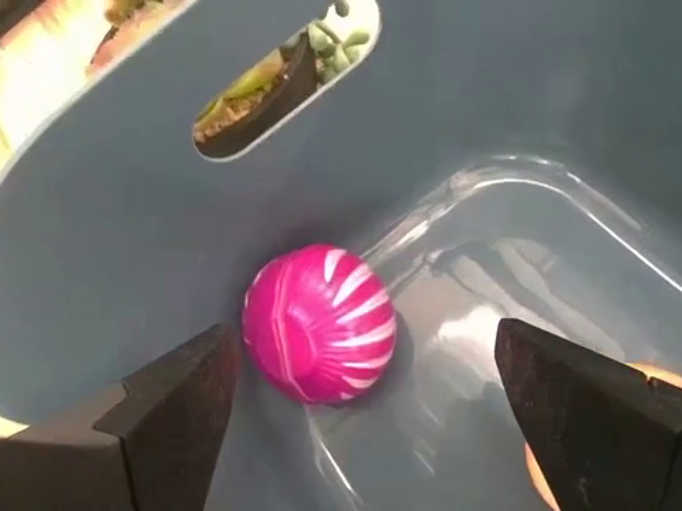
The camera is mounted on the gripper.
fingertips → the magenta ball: 0.036 meters
